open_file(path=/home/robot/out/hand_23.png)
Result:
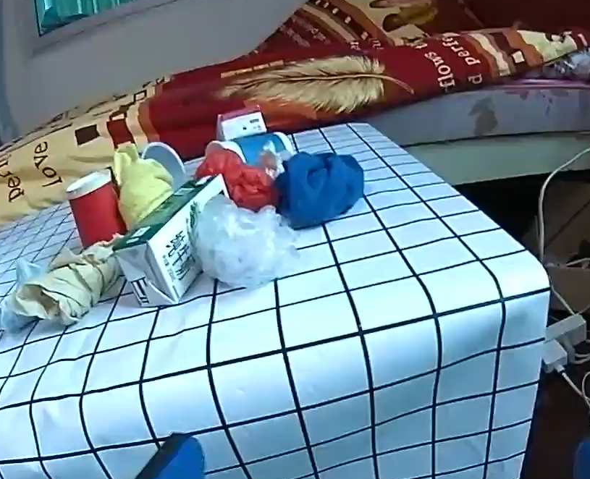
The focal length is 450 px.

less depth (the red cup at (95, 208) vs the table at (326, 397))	table
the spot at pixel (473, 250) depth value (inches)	11.6
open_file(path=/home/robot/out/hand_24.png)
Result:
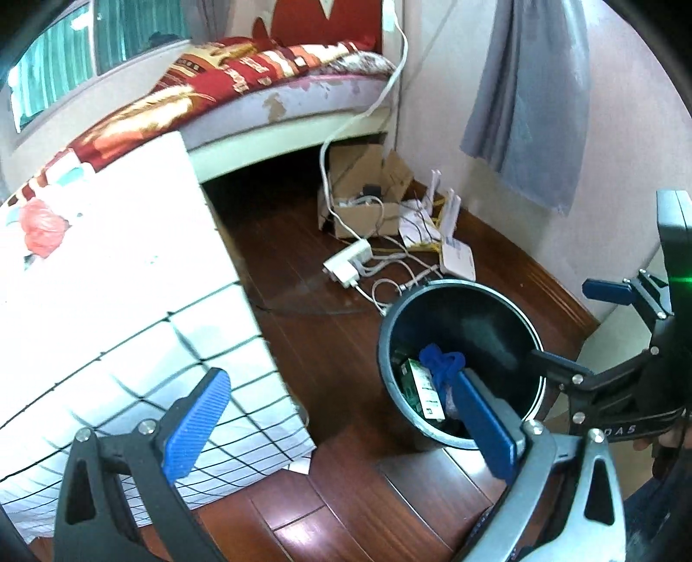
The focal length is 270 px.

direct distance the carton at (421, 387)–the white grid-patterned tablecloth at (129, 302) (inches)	18.2
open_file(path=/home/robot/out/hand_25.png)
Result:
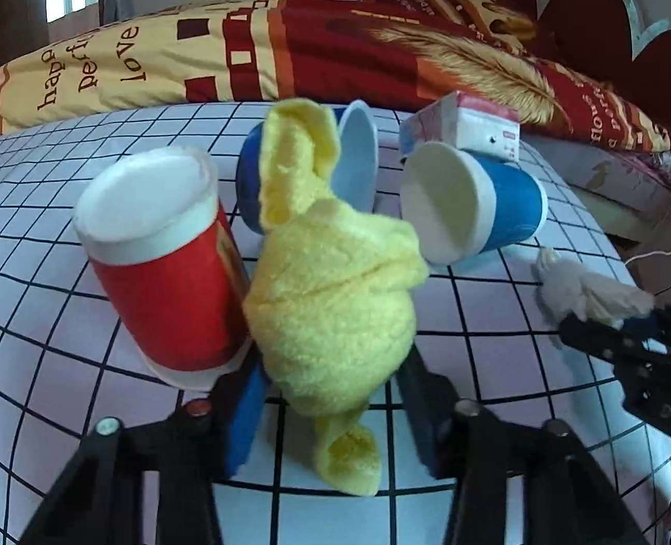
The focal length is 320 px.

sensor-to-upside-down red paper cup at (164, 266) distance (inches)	3.1
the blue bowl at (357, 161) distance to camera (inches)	6.3
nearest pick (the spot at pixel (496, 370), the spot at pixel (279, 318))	spot at pixel (279, 318)
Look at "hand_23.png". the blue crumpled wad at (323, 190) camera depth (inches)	14.4
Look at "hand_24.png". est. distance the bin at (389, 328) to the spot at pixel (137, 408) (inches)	11.0
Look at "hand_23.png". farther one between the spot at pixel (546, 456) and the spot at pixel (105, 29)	spot at pixel (105, 29)
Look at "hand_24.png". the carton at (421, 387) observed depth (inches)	17.7
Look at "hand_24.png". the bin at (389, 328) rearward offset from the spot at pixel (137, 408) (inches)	8.3
